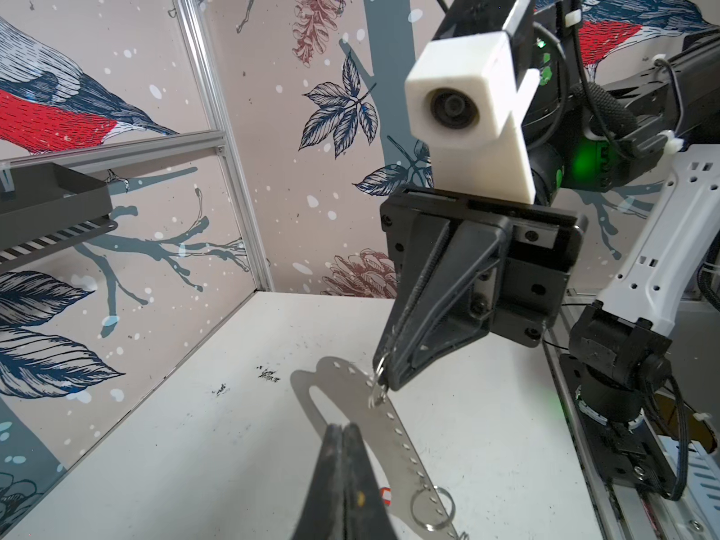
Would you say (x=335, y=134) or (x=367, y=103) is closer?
(x=367, y=103)

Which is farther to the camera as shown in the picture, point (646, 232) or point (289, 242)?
point (289, 242)

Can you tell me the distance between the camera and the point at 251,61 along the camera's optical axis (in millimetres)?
669

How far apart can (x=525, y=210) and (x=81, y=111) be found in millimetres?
701

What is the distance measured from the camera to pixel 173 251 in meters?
0.67

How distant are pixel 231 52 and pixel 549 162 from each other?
2.429ft

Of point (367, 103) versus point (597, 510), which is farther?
point (367, 103)

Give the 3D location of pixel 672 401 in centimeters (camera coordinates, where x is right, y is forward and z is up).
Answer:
(42.7, 45.1, -16.8)

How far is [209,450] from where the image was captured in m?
0.46

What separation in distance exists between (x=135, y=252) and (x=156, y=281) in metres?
0.07

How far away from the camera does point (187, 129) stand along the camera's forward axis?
2.263 ft

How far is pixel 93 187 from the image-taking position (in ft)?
1.32

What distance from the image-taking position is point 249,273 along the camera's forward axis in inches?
35.93

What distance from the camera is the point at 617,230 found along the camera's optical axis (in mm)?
629

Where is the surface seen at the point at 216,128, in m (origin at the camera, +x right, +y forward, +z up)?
(-0.369, 0.746, 0.340)

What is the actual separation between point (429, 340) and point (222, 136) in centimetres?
79.2

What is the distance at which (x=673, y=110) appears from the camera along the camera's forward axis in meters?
0.24
